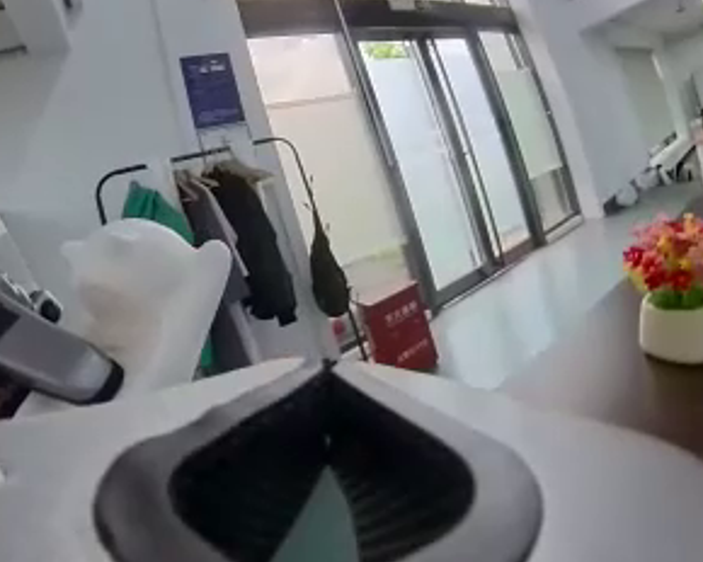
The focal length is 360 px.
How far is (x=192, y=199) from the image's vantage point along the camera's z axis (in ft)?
4.589

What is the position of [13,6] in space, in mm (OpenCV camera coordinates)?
(-1389, -1021, 866)

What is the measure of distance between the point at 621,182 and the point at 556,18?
212.4 centimetres

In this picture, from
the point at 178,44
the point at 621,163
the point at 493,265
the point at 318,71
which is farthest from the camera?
the point at 621,163

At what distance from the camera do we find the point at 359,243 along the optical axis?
253.8 cm

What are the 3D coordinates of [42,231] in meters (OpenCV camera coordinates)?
(-1.414, -0.155, 1.377)

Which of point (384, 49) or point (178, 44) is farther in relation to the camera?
point (384, 49)

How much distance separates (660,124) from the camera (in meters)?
4.692

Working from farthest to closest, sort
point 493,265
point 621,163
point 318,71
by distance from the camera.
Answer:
1. point 621,163
2. point 493,265
3. point 318,71

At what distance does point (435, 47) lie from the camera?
8.993ft

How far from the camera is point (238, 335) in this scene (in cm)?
151.9

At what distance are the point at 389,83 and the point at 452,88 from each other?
662mm

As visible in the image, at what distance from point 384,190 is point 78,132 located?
1.958 m

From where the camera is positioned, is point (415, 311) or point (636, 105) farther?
point (636, 105)

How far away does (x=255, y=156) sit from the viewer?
5.871ft

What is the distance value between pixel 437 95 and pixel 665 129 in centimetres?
509.8

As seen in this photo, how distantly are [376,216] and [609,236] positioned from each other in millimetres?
2155

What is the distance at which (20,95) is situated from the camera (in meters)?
1.229

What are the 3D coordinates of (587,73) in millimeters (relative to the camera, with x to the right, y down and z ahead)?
(2899, -2307, 3531)

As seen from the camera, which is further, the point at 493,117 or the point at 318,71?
the point at 493,117

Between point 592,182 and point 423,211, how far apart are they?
2.207 metres

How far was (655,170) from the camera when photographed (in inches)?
160.07

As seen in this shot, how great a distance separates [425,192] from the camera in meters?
2.780
